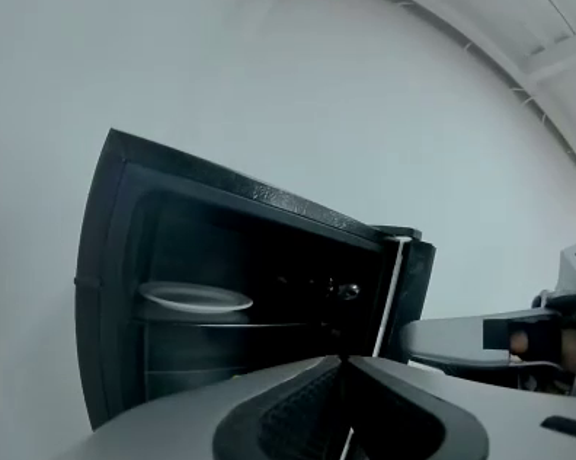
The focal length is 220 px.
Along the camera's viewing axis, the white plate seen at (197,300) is 0.31 m out.
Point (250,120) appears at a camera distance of 0.90 m.
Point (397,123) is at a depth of 0.95 m.
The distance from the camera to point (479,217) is 0.97 m.
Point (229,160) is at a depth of 0.89 m.
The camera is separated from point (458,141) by 0.97 m.
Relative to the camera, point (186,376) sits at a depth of 0.44 m.
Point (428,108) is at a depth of 0.97 m.
